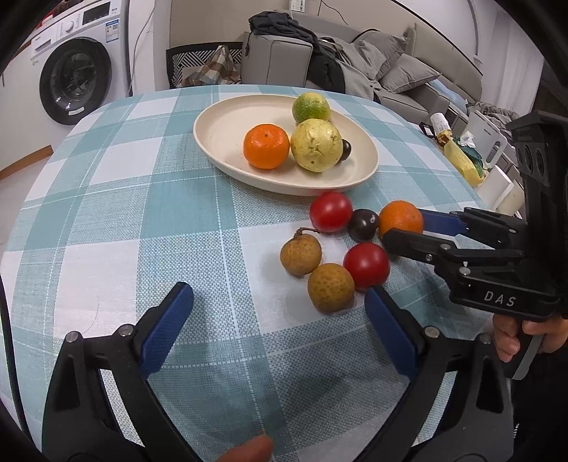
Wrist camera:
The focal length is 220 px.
the spot at pixel (x=256, y=102) z distance from camera - 265 millimeters
estimated depth of the spot at pixel (x=317, y=107) - 227 millimeters
the spot at pixel (x=170, y=87) depth - 1182 millimeters
the spot at pixel (x=328, y=337) / the spot at pixel (x=256, y=102) distance - 282 millimeters
less depth (the spot at pixel (x=370, y=214) vs the spot at pixel (x=268, y=395)) - the spot at pixel (x=268, y=395)
